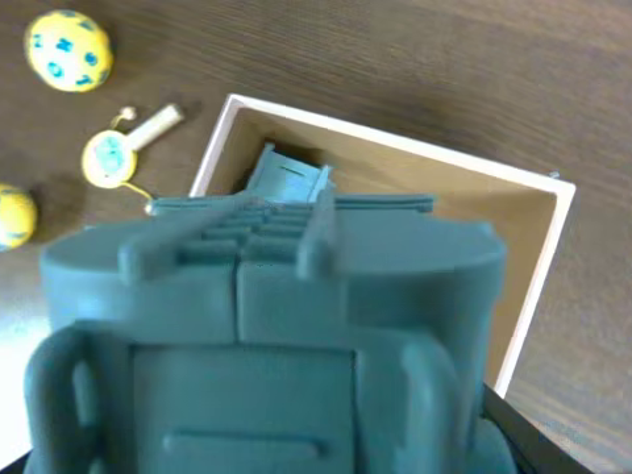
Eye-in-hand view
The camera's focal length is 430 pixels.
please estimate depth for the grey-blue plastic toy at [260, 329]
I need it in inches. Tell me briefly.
Looking through the camera, the grey-blue plastic toy at [260, 329] is about 2.1in away.
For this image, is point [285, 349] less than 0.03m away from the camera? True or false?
false
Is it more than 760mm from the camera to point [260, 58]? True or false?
false
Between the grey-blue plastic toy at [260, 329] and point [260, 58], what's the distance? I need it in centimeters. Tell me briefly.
Measured point to point, the grey-blue plastic toy at [260, 329] and point [260, 58] are 35.5cm apart.
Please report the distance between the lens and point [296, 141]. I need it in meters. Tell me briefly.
Point [296, 141] appears at a camera distance of 0.289m.
